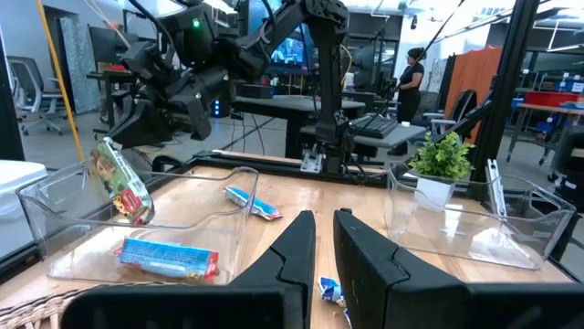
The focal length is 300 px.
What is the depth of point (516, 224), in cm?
45.5
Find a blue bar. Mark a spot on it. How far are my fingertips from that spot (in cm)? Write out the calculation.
Where the fingertips would meet: pixel (321, 219), depth ≈ 11.0 cm
Blue bar: pixel (166, 258), depth ≈ 36.0 cm
Ahead = object depth − fingertip depth = 36.0 − 11.0 = 25.0 cm
Right of the fingertips ≈ -16.7 cm
Down from the fingertips ≈ 9.2 cm
Straight-line distance = √(ahead² + right² + down²) = √(25.0² + (-16.7)² + 9.2²) = 31.4 cm
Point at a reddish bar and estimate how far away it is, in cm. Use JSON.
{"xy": [120, 179], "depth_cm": 34.4}
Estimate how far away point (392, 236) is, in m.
0.511
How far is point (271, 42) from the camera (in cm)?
51.0
